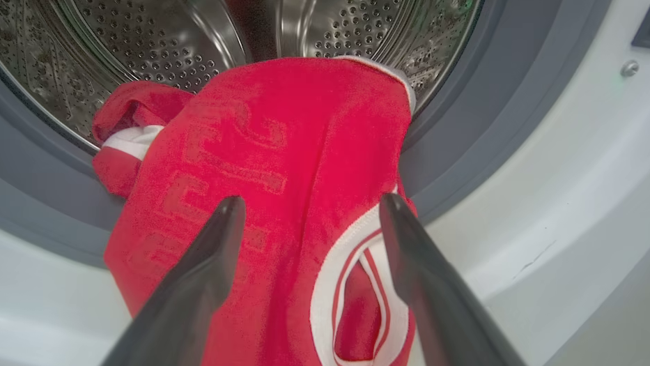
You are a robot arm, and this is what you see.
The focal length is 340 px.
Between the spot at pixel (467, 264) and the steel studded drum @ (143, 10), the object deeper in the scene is the steel studded drum @ (143, 10).
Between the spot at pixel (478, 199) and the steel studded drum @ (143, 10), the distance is 16.9 in.
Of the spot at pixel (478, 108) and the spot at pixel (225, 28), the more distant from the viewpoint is the spot at pixel (225, 28).
